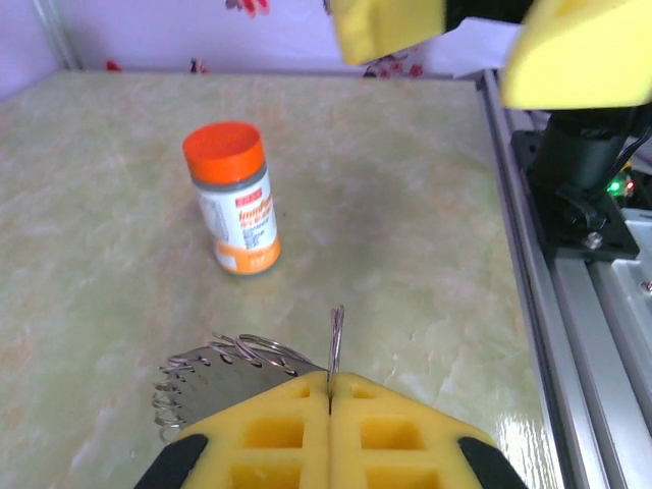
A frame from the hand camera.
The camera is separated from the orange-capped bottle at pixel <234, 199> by 26.4cm.
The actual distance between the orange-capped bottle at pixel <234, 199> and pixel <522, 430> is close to 22.1cm.
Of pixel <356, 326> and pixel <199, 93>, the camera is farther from pixel <199, 93>.
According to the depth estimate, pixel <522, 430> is 22.3cm from the camera.
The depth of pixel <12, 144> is 50.4cm.
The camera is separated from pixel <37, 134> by 52.1cm.
